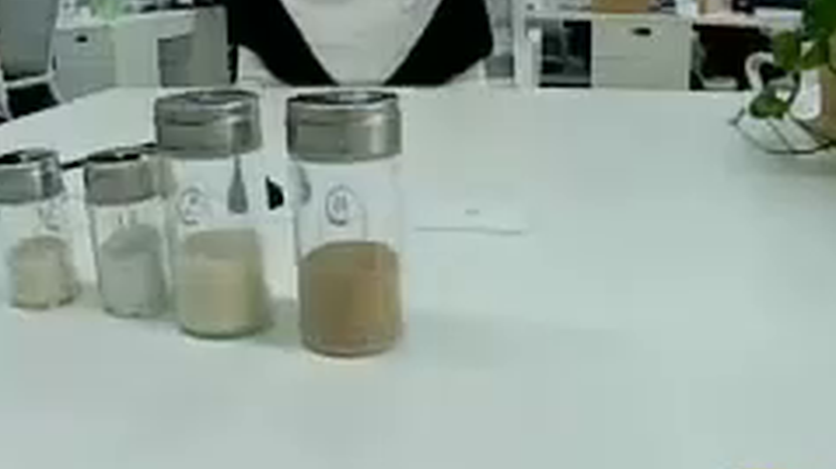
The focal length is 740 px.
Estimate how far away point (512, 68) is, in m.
2.653
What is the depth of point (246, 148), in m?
0.357
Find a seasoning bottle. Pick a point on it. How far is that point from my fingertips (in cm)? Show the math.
Where the fingertips would meet: at (407, 454), depth ≈ 12.8 cm
Seasoning bottle: at (341, 127), depth ≈ 32.1 cm
Ahead = object depth - fingertip depth = 32.1 - 12.8 = 19.3 cm
Right of the fingertips ≈ -1.3 cm
Down from the fingertips ≈ -6.6 cm
Distance = √(ahead² + right² + down²) = √(19.3² + (-1.3)² + (-6.6)²) = 20.4 cm
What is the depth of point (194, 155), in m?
0.347
